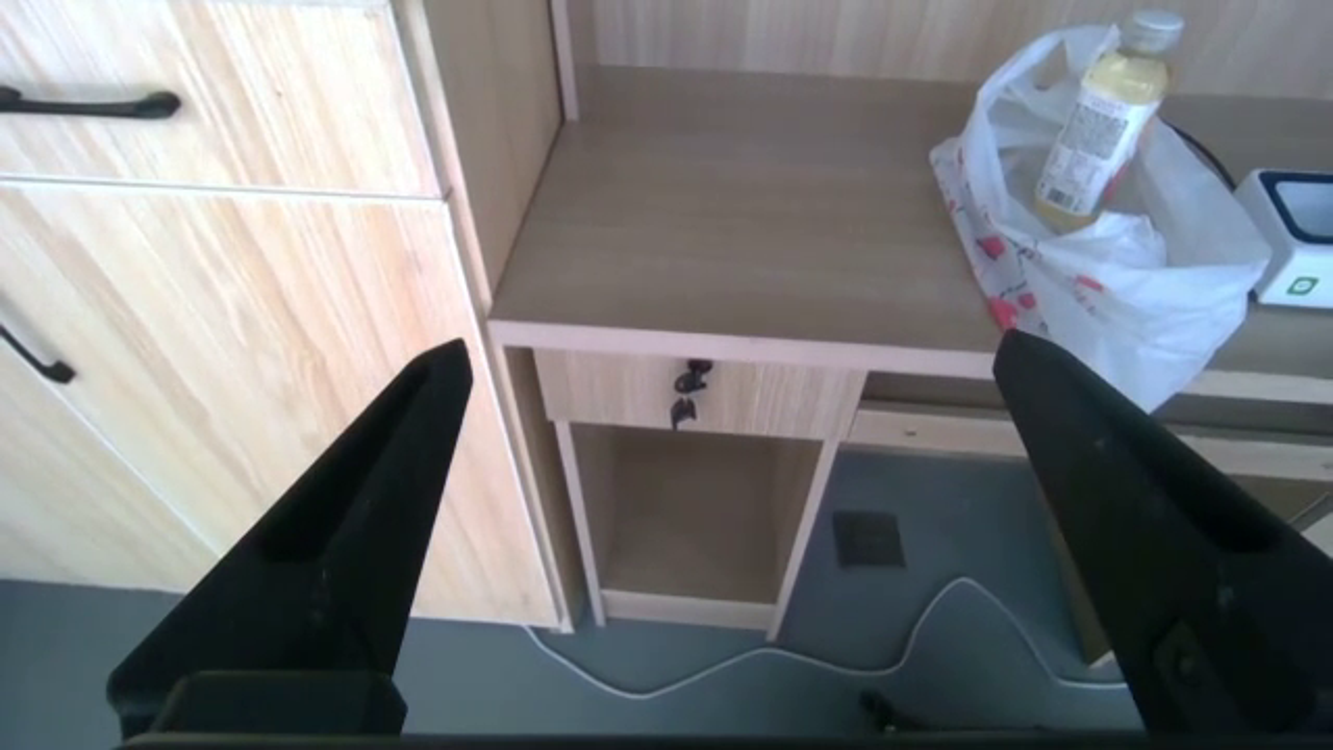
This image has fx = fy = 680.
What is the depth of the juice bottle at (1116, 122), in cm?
55.5
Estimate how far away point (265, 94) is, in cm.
41.2
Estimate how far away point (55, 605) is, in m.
1.06
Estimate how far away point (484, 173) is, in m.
0.52
